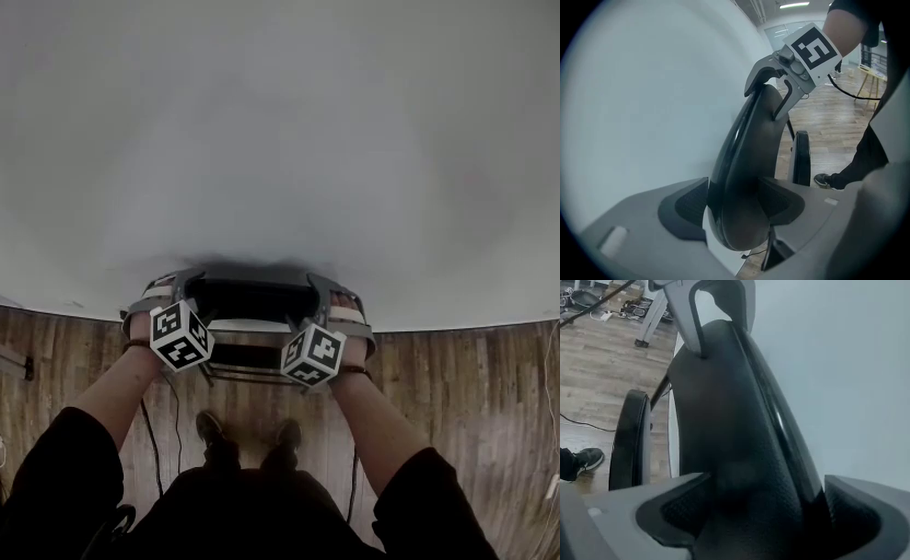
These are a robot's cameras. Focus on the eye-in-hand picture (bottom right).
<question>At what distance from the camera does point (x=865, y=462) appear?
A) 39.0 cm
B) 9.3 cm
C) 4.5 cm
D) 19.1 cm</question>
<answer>B</answer>
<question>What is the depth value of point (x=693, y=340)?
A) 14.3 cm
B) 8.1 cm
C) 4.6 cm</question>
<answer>A</answer>
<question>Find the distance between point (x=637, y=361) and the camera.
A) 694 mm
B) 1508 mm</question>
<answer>B</answer>
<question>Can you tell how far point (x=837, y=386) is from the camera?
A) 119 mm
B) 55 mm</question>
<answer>A</answer>
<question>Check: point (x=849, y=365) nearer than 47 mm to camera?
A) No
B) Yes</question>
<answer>A</answer>
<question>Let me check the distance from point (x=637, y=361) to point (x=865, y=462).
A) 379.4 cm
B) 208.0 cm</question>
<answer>B</answer>
